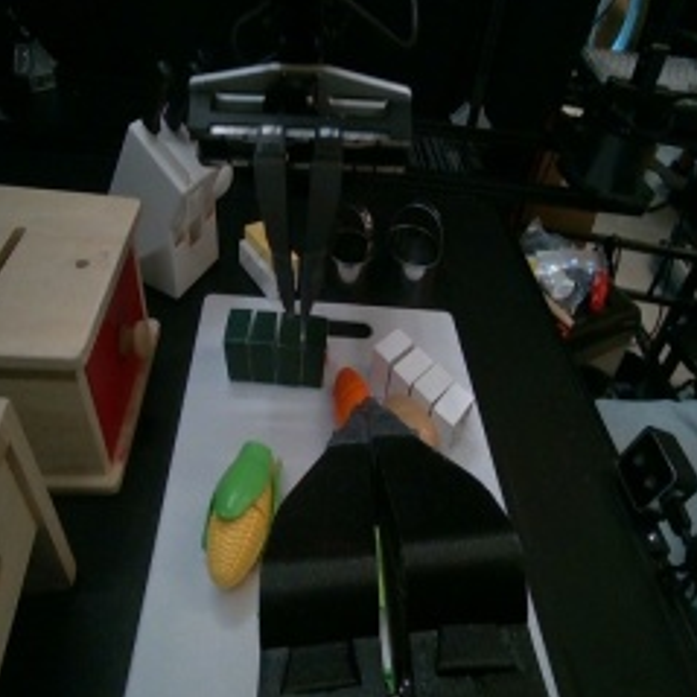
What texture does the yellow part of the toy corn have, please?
Bumpy, with rows of kernels
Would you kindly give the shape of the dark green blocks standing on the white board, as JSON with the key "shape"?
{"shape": "rectangular"}
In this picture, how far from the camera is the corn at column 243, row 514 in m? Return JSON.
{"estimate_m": 0.295}
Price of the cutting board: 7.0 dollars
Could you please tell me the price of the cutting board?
The price of the cutting board is 7.0 dollars.
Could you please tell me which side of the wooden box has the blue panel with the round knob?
The panel with the round knob is actually red, and it is on the right side of the wooden box.
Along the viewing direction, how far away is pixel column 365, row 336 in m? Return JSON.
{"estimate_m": 0.460}
